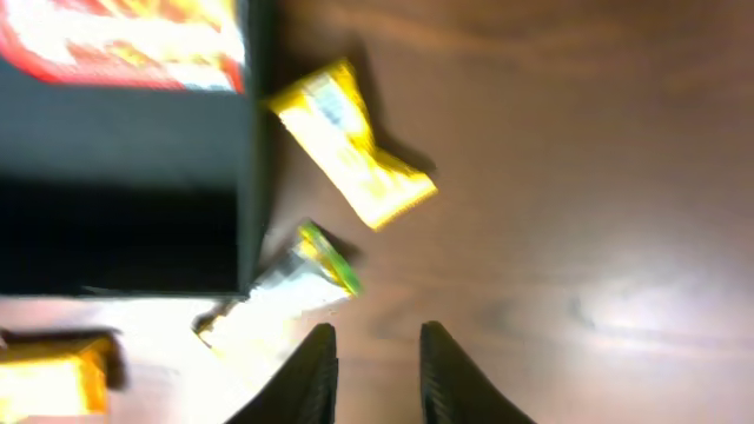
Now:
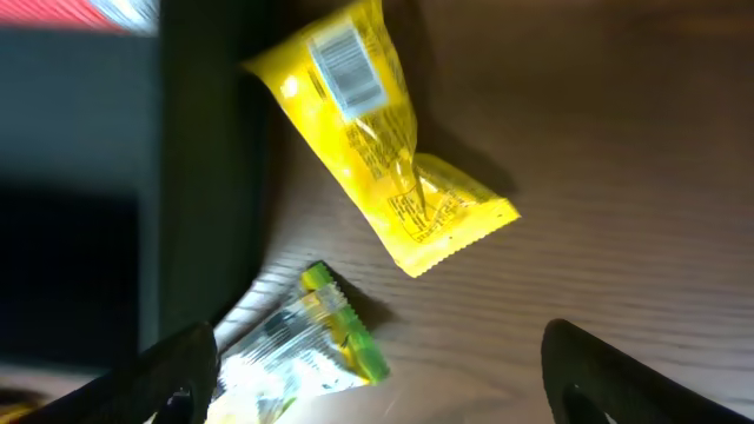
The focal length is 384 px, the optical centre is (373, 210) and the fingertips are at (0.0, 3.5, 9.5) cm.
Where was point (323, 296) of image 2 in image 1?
[314, 241]
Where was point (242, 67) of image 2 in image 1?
[266, 106]
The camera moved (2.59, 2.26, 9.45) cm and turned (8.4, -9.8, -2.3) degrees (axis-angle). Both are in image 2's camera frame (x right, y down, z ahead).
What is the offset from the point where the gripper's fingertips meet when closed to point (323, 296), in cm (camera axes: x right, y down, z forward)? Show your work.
Same point in image 1: (314, 241)
Lens distortion: small
With the camera's turn undone = (314, 241) rotated by (-8.4, 9.8, 2.3) degrees = (377, 297)
Shift in x = 377 − 323 = 54 px
Pixels from centre = 377 − 373 = 4 px
Depth = (focal length × move right − pixels from centre × move ahead) / shift = (384 × 2.59 − 4 × 9.45) / 54 = (994.56 − 37.8) / 54 = 956.76 / 54 = 17.7 cm
Right of the camera = (x − centre x) × depth / focal length = (323 − 373) × 17.7 / 384 = -2.3 cm
Down from the camera = (y − centre y) × depth / focal length = (296 − 210) × 17.7 / 384 = 4.0 cm
Offset = (right, down, depth) − fingertips = (-2.3, 4.0, 17.7) − (0.0, 3.5, 9.5) = (-2.3, 0.5, 8.2) cm
Between the fingers? no
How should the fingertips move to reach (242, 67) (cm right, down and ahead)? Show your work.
Same point in image 1: (266, 106)
Lens distortion: small
With the camera's turn undone = (266, 106) rotated by (-8.4, 9.8, 2.3) degrees = (339, 164)
Shift in x = 339 − 242 = 97 px
Pixels from centre = 339 − 373 = -34 px
Depth = (focal length × move right − pixels from centre × move ahead) / shift = (384 × 2.59 − (-34) × 9.45) / 97 = (994.56 − (-321.3)) / 97 = 1315.86 / 97 = 13.6 cm
Right of the camera = (x − centre x) × depth / focal length = (242 − 373) × 13.6 / 384 = -4.6 cm
Down from the camera = (y − centre y) × depth / focal length = (67 − 210) × 13.6 / 384 = -5.1 cm
Offset = (right, down, depth) − fingertips = (-4.6, -5.1, 13.6) − (0.0, 3.5, 9.5) = (-4.6, -8.6, 4.1) cm
Between the fingers? no
